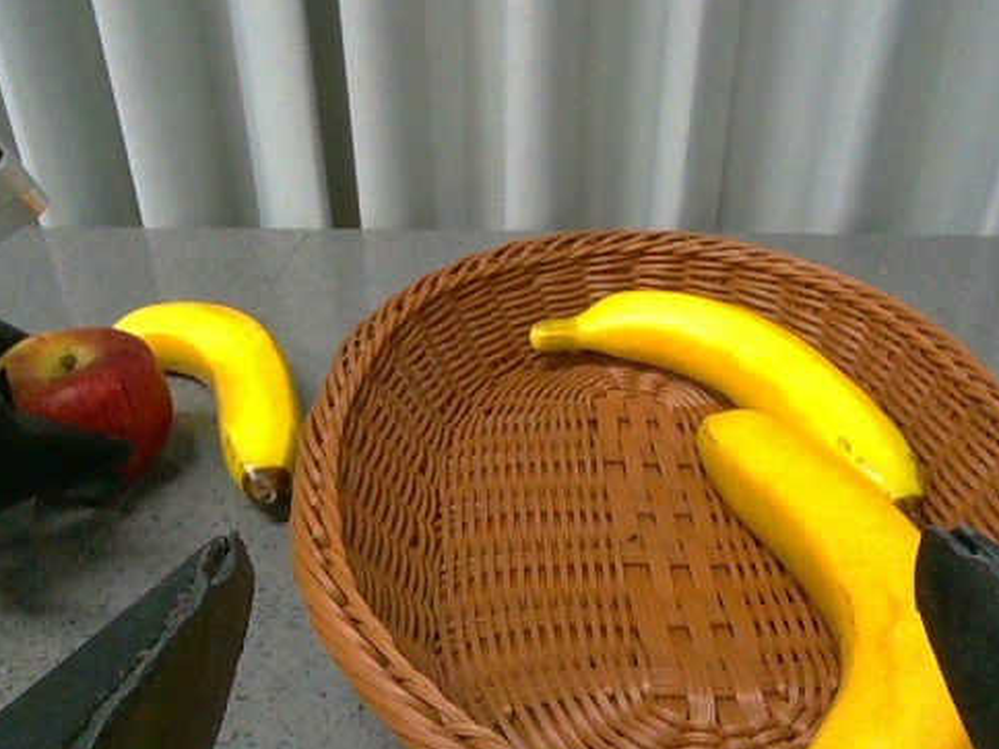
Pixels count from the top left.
**Pushing the apple from its left side in the image, would it travel toward the edge or the middle of the photo?**
the middle

**Sharing only one half of the picture, left or right, which half would mostly show the apple?**
left

